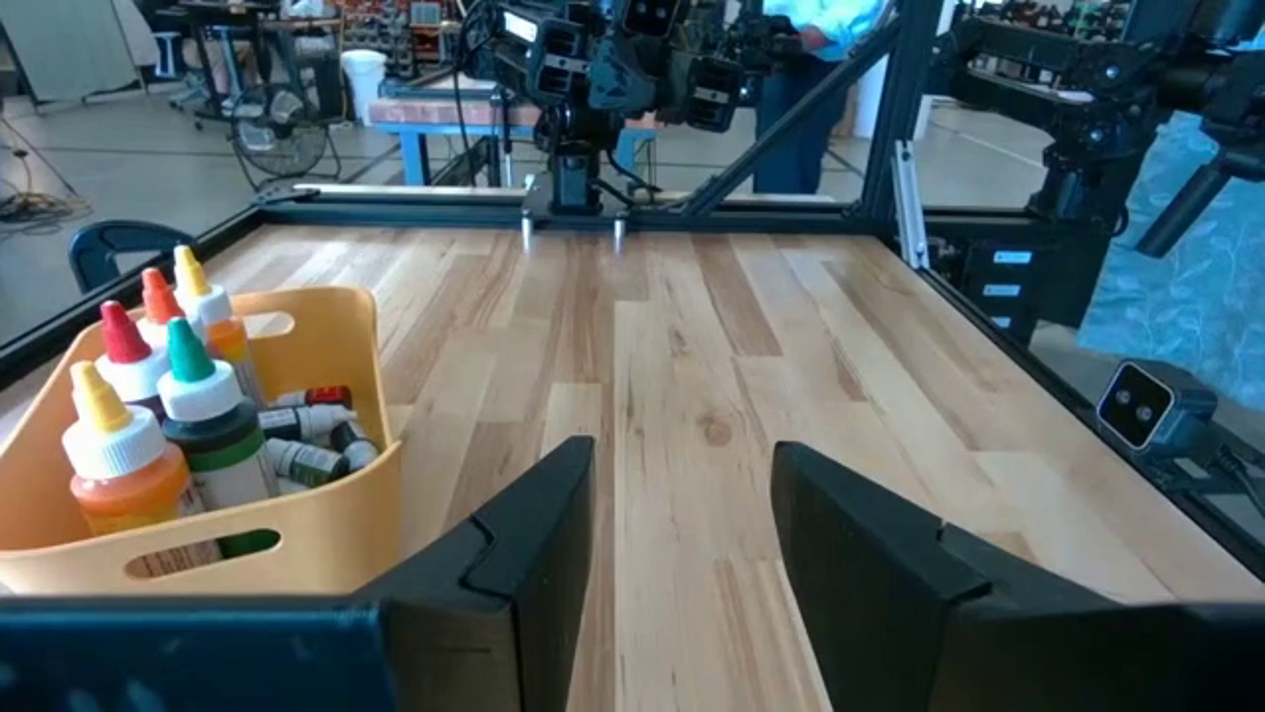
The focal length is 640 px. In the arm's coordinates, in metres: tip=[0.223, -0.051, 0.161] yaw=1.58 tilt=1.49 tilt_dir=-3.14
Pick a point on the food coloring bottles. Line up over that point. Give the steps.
Food coloring bottles: at (200, 408)
Going straight down, the gripper lands: below the picture
Gap right in the picture ≈ -0.185 m
Gap up in the picture ≈ 0.135 m
Picture right, in the arm's axes = (cos(yaw), sin(yaw)) = (cos(1.58), sin(1.58)) = (-0.009, 1.000)
Picture up, in the arm's axes = (-sin(yaw), cos(yaw)) = (-1.000, -0.009)
Move = gap right × picture right + gap up × picture up = -0.185 × (-0.009, 1.000) + 0.135 × (-1.000, -0.009) = (-0.133, -0.186) m
Target = tip + move = (0.223, -0.051) + (-0.133, -0.186) = (0.090, -0.237) m
Length of the move = √((-0.133)² + (-0.186)²) = 0.229 m
Lined up before moving (within 0.02 m)? 0.229 ≥ 0.02, so no
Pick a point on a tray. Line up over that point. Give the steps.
Tray: at (338, 501)
Going straight down, the gripper lands: below the picture
Gap right in the picture ≈ -0.118 m
Gap up in the picture ≈ 0.104 m
Picture right, in the arm's axes = (cos(yaw), sin(yaw)) = (cos(1.58), sin(1.58)) = (-0.009, 1.000)
Picture up, in the arm's axes = (-sin(yaw), cos(yaw)) = (-1.000, -0.009)
Move = gap right × picture right + gap up × picture up = -0.118 × (-0.009, 1.000) + 0.104 × (-1.000, -0.009) = (-0.103, -0.119) m
Target = tip + move = (0.223, -0.051) + (-0.103, -0.119) = (0.120, -0.170) m
Length of the move = √((-0.103)² + (-0.119)²) = 0.157 m
Lined up before moving (within 0.02 m)? 0.157 ≥ 0.02, so no
